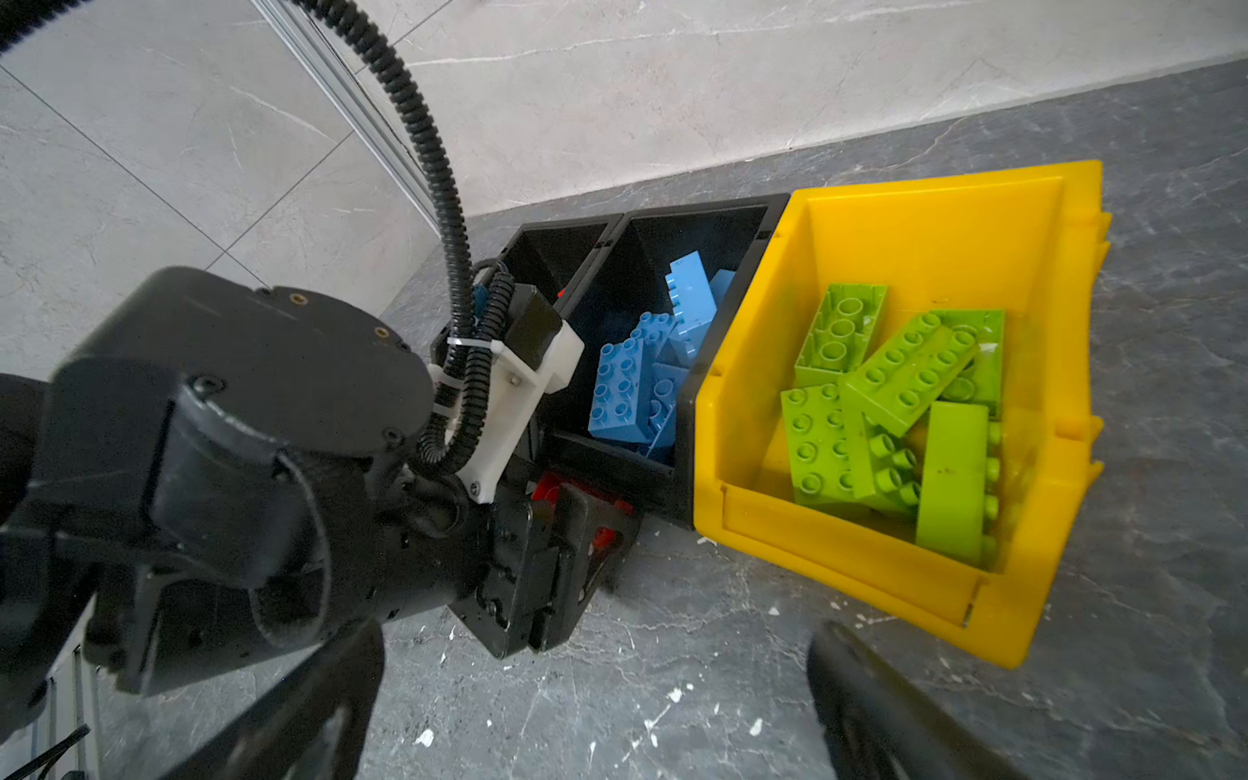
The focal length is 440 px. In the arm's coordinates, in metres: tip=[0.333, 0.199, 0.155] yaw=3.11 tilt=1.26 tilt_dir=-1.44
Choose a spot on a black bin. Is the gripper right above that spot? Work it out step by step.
Black bin: pixel (617, 288)
Where the gripper would land: (740, 730)
Gap right in the picture ≈ -0.021 m
Gap up in the picture ≈ 0.240 m
Picture right, in the arm's axes = (cos(yaw), sin(yaw)) = (cos(3.11), sin(3.11)) = (-1.000, 0.032)
Picture up, in the arm's axes = (-sin(yaw), cos(yaw)) = (-0.032, -1.000)
Move = gap right × picture right + gap up × picture up = -0.021 × (-1.000, 0.032) + 0.240 × (-0.032, -1.000) = (0.013, -0.241) m
Goal = tip + move = (0.333, 0.199) + (0.013, -0.241) = (0.346, -0.042) m
Distance to move = √(0.013² + (-0.241)²) = 0.241 m
Lined up (within 0.02 m)? 0.241 ≥ 0.02, so no
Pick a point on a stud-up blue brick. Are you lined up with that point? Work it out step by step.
Stud-up blue brick: pixel (621, 391)
Where the gripper would land: (740, 730)
Gap right in the picture ≈ -0.025 m
Gap up in the picture ≈ 0.151 m
Picture right, in the arm's axes = (cos(yaw), sin(yaw)) = (cos(3.11), sin(3.11)) = (-1.000, 0.032)
Picture up, in the arm's axes = (-sin(yaw), cos(yaw)) = (-0.032, -1.000)
Move = gap right × picture right + gap up × picture up = -0.025 × (-1.000, 0.032) + 0.151 × (-0.032, -1.000) = (0.020, -0.152) m
Goal = tip + move = (0.333, 0.199) + (0.020, -0.152) = (0.353, 0.047) m
Distance to move = √(0.020² + (-0.152)²) = 0.153 m
Lined up (within 0.02 m)? 0.153 ≥ 0.02, so no
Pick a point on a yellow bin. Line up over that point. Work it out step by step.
Yellow bin: pixel (985, 239)
Where the gripper would land: (740, 730)
Gap right in the picture ≈ 0.170 m
Gap up in the picture ≈ 0.164 m
Picture right, in the arm's axes = (cos(yaw), sin(yaw)) = (cos(3.11), sin(3.11)) = (-1.000, 0.032)
Picture up, in the arm's axes = (-sin(yaw), cos(yaw)) = (-0.032, -1.000)
Move = gap right × picture right + gap up × picture up = 0.170 × (-1.000, 0.032) + 0.164 × (-0.032, -1.000) = (-0.175, -0.159) m
Goal = tip + move = (0.333, 0.199) + (-0.175, -0.159) = (0.158, 0.040) m
Distance to move = √((-0.175)² + (-0.159)²) = 0.236 m
Lined up before moving (within 0.02 m)? 0.236 ≥ 0.02, so no
